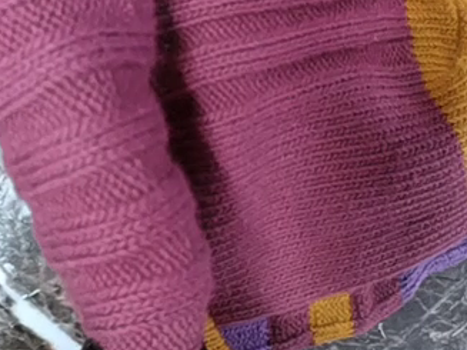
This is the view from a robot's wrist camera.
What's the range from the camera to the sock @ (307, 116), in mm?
Close to 89 millimetres.

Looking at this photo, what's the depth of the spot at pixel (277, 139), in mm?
The depth is 89 millimetres.

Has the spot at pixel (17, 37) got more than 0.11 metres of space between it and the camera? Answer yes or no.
no

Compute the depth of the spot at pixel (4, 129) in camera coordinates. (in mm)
The depth is 60 millimetres.

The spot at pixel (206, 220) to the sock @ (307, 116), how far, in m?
It comes to 0.026 metres.

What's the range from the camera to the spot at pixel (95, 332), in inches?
Estimated at 2.5 inches.

